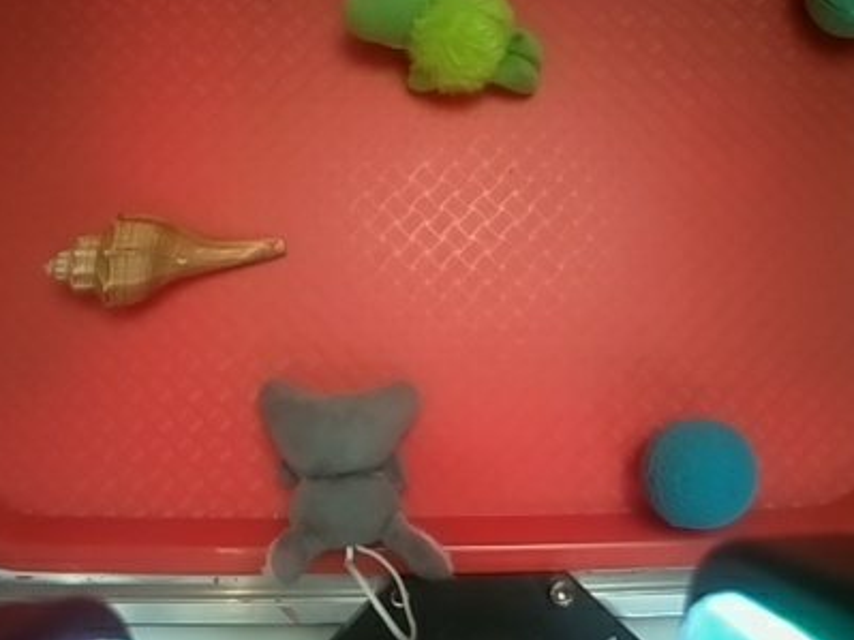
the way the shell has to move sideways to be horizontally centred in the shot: right.
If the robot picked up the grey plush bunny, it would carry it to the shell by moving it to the left in the frame.
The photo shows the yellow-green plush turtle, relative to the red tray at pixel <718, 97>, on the left.
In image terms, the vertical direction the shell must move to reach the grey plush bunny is down.
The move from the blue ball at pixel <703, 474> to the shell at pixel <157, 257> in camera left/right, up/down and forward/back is 0.189 metres to the left, 0.075 metres up and 0.012 metres forward.
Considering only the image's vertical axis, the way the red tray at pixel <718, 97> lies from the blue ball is up.
